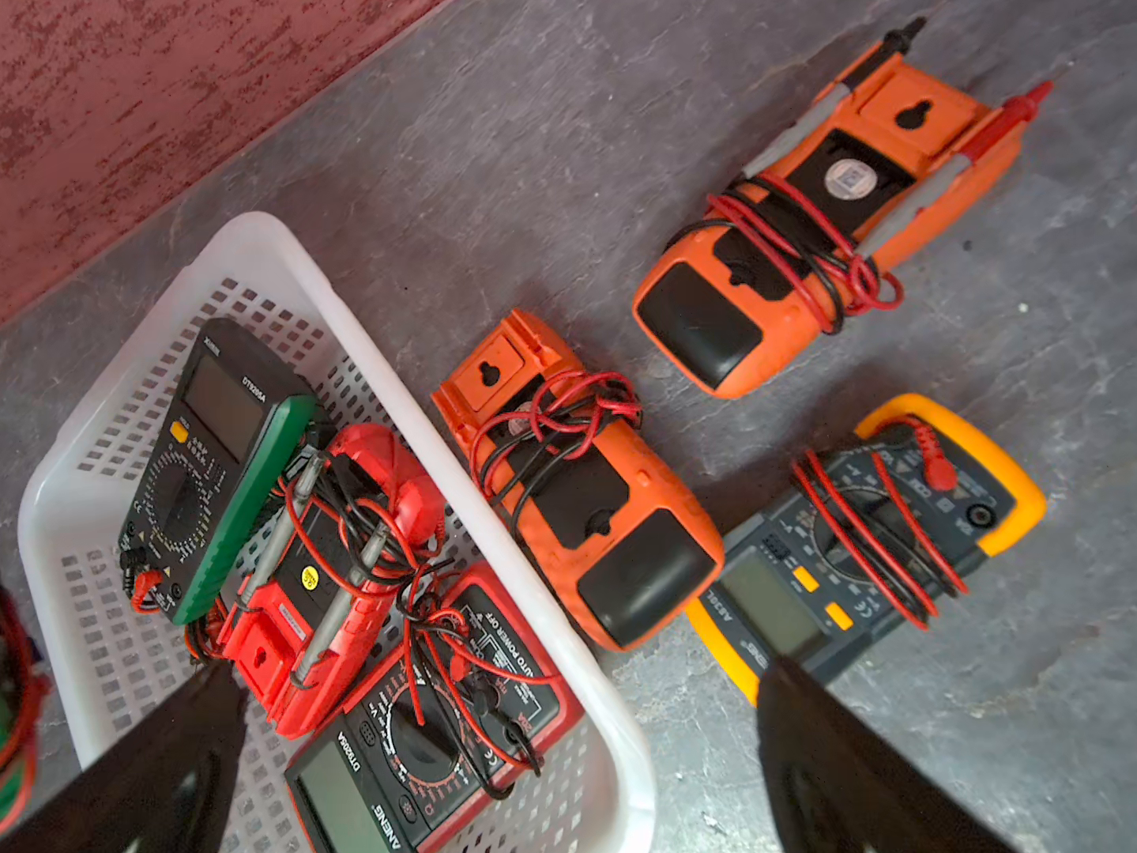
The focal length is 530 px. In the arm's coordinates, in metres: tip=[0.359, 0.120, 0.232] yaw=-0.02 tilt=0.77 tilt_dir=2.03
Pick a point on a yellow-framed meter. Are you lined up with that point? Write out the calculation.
Yellow-framed meter: pixel (872, 526)
Spot straight below the gripper: (639, 583)
Offset right in the picture: about 0.094 m
Offset up in the picture: about 0.025 m
Picture right, in the arm's axes = (cos(yaw), sin(yaw)) = (cos(-0.02), sin(-0.02)) = (1.000, -0.020)
Picture up, in the arm's axes = (-sin(yaw), cos(yaw)) = (0.020, 1.000)
Move = offset right * picture right + offset up * picture up = 0.094 * (1.000, -0.020) + 0.025 * (0.020, 1.000) = (0.095, 0.023) m
Goal = tip + move = (0.359, 0.120) + (0.095, 0.023) = (0.454, 0.143) m
Distance to move = sqrt(0.095^2 + 0.023^2) = 0.098 m
Lined up (within 0.02 m)? 0.098 >= 0.02, so no
